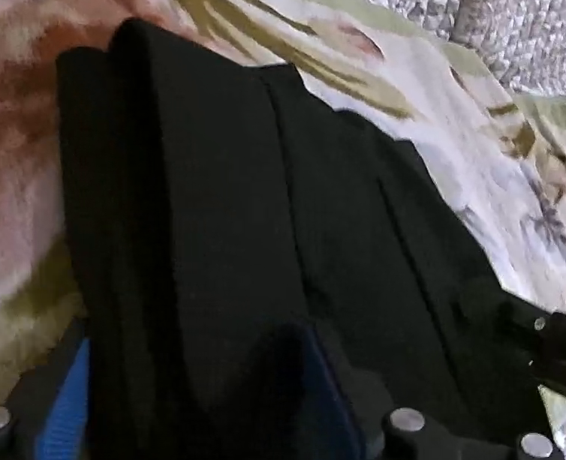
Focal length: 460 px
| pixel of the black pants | x=242, y=218 |
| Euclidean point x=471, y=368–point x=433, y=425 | 10.7cm |
